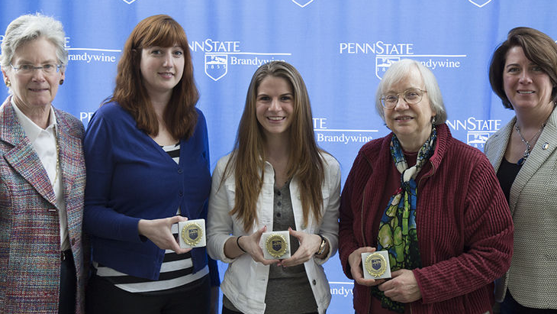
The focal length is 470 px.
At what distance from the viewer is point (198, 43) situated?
368 cm

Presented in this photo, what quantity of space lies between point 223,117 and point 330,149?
2.93ft

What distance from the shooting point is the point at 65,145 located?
2.19 metres

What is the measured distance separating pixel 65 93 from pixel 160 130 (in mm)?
1820

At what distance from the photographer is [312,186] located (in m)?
2.30

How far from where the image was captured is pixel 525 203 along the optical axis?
216cm

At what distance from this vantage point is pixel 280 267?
224cm

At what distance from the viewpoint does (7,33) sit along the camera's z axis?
79.9 inches

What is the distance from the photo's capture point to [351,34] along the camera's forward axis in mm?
3635

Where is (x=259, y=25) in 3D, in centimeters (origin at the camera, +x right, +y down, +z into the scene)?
(-15, -103, 365)

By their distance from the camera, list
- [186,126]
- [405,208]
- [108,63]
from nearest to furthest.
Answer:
1. [405,208]
2. [186,126]
3. [108,63]

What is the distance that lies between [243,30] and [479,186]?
2329mm

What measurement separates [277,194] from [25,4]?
284 centimetres

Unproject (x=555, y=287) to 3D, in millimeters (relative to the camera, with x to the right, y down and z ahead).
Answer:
(1274, 599, 2140)

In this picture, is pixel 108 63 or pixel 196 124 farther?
pixel 108 63

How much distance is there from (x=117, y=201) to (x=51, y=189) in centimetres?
31

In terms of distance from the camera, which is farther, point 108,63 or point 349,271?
point 108,63

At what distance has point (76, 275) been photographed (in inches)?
85.6

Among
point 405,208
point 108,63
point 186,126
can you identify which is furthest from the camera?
point 108,63

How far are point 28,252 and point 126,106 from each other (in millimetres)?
787

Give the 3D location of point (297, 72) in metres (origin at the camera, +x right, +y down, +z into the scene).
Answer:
(0.10, -0.43, 2.37)

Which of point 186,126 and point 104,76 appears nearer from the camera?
point 186,126

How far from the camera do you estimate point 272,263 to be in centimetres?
222
